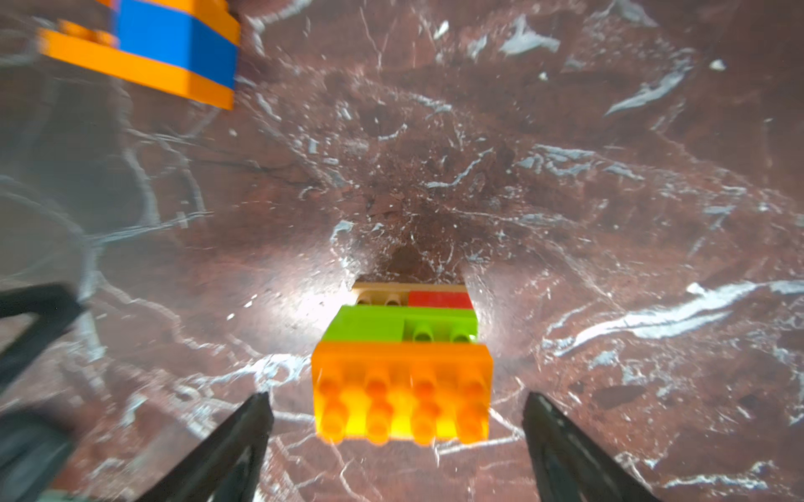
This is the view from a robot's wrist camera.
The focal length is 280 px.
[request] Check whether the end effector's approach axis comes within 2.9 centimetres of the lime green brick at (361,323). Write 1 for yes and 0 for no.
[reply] 1
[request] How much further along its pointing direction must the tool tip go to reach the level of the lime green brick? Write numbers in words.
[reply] three centimetres
